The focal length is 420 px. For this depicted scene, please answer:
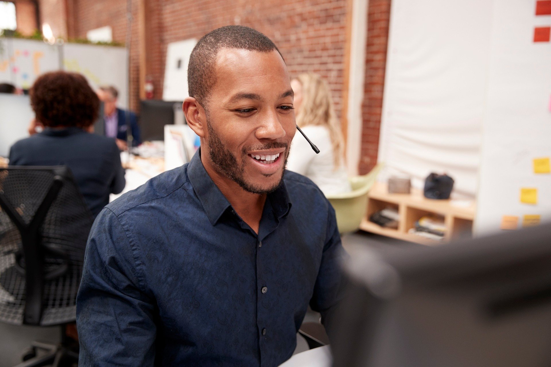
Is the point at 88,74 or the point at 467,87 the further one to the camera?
the point at 88,74

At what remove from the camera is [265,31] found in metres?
5.02

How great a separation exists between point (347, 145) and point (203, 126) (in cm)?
327

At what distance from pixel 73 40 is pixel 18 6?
730 centimetres

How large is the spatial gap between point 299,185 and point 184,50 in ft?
18.5

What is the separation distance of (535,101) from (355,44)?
2.03 metres

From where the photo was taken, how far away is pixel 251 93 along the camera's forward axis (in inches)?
33.7

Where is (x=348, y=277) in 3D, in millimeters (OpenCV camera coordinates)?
(43, 56, 247)

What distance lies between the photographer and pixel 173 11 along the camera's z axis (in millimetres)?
6605

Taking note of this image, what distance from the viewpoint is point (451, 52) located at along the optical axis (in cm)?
343

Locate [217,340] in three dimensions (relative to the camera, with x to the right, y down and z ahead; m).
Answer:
(-0.12, 0.34, 0.89)

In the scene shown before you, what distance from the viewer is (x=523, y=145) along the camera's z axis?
2.19 m

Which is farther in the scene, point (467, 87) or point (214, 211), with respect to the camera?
point (467, 87)

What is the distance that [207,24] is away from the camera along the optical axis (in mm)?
5926

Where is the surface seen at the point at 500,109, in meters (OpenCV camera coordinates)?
(1.20, -0.39, 2.22)

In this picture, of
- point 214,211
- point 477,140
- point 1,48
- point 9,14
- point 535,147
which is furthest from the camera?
point 9,14

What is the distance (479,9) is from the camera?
3.20 m

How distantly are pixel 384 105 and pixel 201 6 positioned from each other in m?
3.46

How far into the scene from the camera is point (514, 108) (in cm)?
219

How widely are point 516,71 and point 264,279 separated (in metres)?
1.94

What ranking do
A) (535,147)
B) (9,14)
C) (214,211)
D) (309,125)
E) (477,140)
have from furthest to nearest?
(9,14), (477,140), (309,125), (535,147), (214,211)

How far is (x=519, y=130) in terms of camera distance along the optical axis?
7.18 ft

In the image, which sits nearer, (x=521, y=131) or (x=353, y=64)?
(x=521, y=131)
